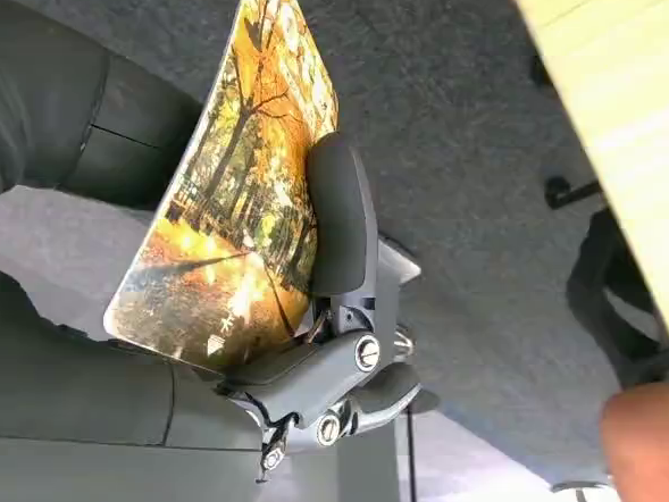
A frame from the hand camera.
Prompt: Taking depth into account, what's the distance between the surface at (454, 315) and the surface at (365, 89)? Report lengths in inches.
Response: 37.5in

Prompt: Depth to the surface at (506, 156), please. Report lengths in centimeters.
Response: 119.8cm

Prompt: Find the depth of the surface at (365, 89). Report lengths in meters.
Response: 1.068m

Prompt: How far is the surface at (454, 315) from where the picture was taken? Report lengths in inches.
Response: 68.5in

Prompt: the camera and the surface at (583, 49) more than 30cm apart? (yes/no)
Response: no

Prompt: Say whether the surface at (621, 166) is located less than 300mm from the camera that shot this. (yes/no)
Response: yes

